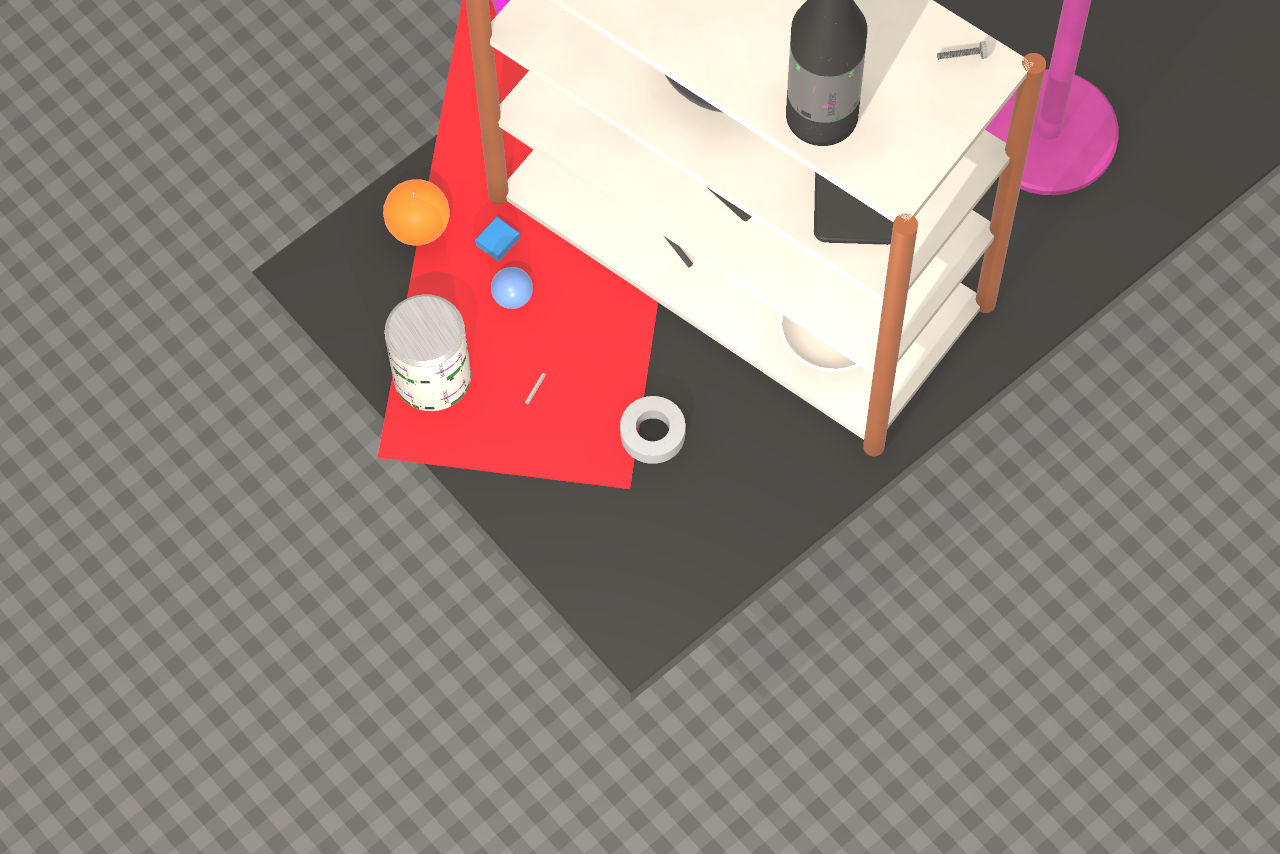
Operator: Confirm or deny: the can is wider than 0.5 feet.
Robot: no
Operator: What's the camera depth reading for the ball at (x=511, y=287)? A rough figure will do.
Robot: around 10 feet
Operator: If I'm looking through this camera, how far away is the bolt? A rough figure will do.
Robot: around 9 feet
